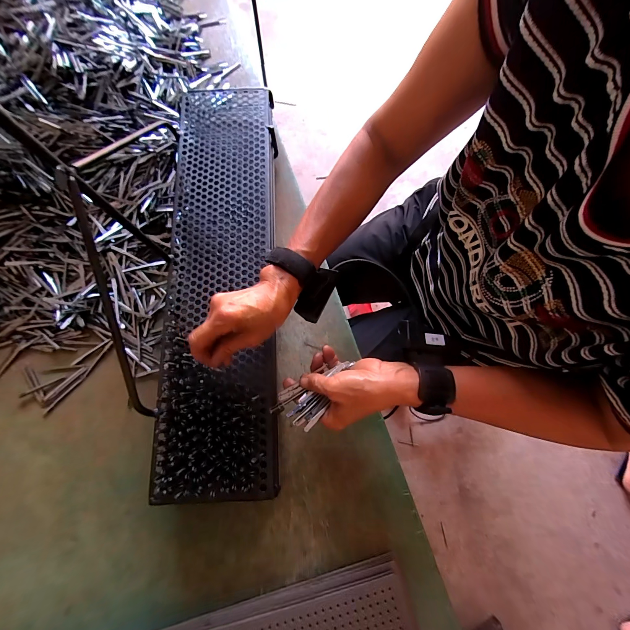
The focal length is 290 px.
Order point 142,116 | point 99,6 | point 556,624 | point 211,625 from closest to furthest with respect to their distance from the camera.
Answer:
1. point 211,625
2. point 142,116
3. point 99,6
4. point 556,624

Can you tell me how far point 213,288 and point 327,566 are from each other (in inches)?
15.08

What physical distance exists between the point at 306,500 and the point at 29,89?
2.353 ft

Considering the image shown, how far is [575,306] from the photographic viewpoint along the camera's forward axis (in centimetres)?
20.3

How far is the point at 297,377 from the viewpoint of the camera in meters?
0.412

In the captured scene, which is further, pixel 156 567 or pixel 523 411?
pixel 156 567

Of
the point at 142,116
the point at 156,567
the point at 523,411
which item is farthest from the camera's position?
the point at 142,116

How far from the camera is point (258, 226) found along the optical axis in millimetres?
411

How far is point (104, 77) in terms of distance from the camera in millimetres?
467

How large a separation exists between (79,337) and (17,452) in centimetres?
17.4

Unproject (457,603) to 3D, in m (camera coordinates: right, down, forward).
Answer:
(0.386, 0.783, 0.776)

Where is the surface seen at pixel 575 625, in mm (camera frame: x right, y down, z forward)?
(698, 833, 766)

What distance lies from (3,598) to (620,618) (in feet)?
4.432

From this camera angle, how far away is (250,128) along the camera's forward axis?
449mm

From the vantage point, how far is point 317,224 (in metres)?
0.325

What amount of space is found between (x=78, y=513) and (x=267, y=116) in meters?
0.638

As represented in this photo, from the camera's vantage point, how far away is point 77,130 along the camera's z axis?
0.433m

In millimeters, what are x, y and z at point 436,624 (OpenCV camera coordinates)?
(141, 360, 332)

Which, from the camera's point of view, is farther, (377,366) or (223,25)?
(223,25)

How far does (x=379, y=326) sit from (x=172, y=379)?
0.322 m

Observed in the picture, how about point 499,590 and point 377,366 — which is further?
point 499,590

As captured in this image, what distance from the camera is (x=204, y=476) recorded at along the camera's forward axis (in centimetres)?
31.4

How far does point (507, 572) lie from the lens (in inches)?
31.74
